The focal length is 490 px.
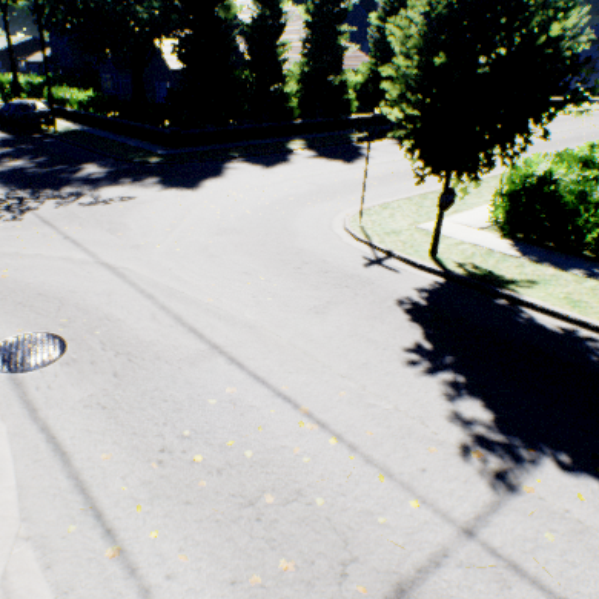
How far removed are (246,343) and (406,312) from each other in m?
3.06

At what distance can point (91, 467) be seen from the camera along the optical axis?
16.9ft

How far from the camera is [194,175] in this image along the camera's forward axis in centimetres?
1816

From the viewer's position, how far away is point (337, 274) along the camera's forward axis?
10451 mm

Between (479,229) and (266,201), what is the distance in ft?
20.1

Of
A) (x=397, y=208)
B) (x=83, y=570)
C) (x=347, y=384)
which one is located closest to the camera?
(x=83, y=570)

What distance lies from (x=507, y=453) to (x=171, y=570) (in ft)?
12.9

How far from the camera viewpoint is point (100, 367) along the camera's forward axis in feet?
22.5

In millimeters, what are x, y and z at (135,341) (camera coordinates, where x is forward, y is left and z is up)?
(7529, 2597, -662)

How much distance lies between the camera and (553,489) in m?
5.55

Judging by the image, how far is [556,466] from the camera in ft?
19.3

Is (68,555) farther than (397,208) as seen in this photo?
No

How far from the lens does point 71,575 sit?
4.09 metres

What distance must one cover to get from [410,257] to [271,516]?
7.63m

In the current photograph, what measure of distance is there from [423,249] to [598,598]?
8.17 meters

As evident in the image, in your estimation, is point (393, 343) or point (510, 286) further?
point (510, 286)

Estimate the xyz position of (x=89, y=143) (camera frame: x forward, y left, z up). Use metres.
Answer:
(23.47, 10.55, 7.84)

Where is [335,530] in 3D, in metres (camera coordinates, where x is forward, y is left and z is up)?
(4.79, -0.32, -2.19)

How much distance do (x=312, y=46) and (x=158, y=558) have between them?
30080 mm

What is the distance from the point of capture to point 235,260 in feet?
35.3

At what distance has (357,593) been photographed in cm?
426

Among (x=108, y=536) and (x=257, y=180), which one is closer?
(x=108, y=536)

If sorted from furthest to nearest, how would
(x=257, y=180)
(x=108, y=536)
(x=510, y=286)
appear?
(x=257, y=180)
(x=510, y=286)
(x=108, y=536)
